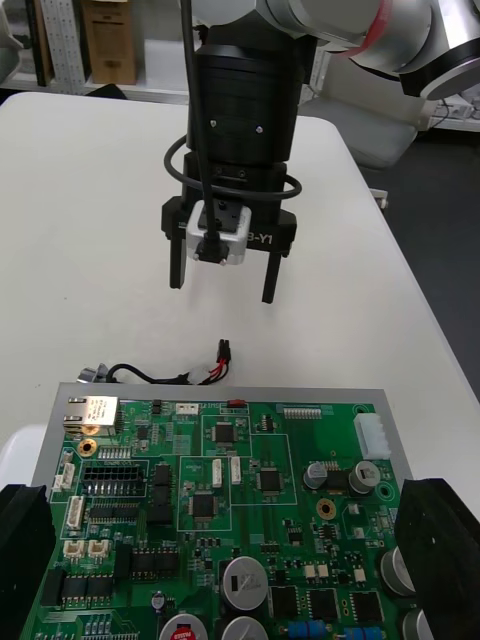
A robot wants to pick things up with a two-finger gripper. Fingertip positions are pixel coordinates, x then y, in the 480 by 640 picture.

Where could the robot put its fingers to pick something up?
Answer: [[334, 510], [342, 449]]

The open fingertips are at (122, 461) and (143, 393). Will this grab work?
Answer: No

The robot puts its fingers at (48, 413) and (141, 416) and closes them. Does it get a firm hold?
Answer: Yes

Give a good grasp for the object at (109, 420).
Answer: [[88, 455], [98, 387]]

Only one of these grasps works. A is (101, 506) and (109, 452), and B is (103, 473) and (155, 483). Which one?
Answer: A

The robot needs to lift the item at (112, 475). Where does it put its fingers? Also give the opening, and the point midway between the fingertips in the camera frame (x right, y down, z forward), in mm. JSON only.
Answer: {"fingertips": [[105, 504], [117, 453]], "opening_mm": 24, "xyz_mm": [-59, 76, 186]}

